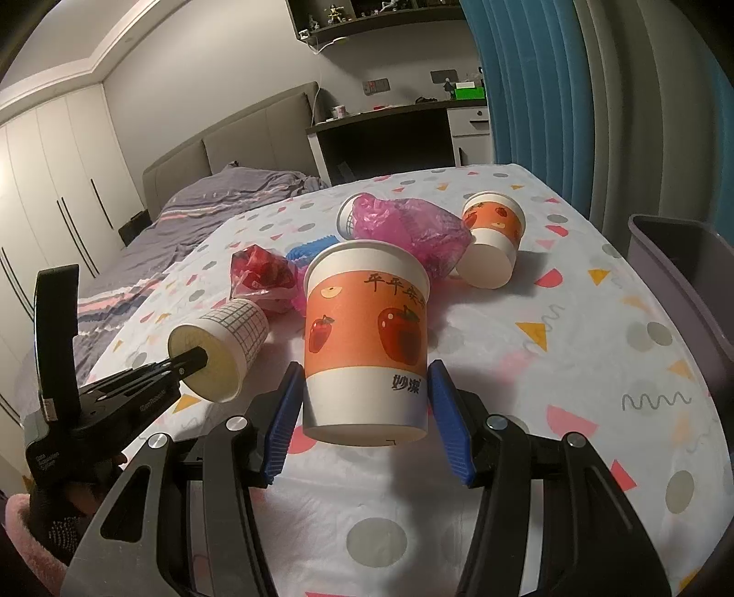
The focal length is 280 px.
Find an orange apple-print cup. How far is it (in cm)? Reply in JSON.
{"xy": [368, 291], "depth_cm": 11.6}
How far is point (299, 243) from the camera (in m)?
0.428
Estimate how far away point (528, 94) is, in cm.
58.7
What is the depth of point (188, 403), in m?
0.216
